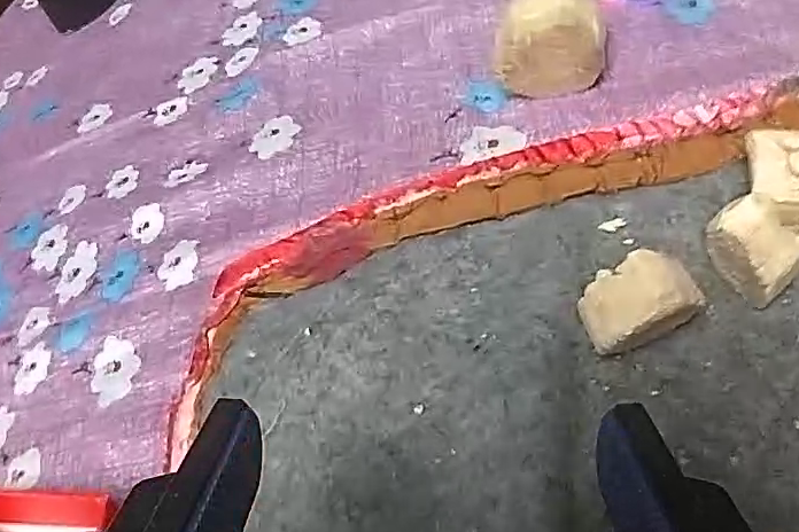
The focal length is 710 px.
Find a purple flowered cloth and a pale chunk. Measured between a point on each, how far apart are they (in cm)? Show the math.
Purple flowered cloth: at (292, 56), depth ≈ 30.9 cm
Pale chunk: at (649, 294), depth ≈ 15.5 cm
Difference across the image ≈ 14.8 cm
Depth difference = 30.9 - 15.5 = 15.4 cm
Total distance = √(difference across the image² + depth difference²) = √(14.8² + 15.4²) = 21.4 cm
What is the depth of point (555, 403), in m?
0.171
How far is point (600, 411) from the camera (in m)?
0.166
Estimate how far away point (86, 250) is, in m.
0.273
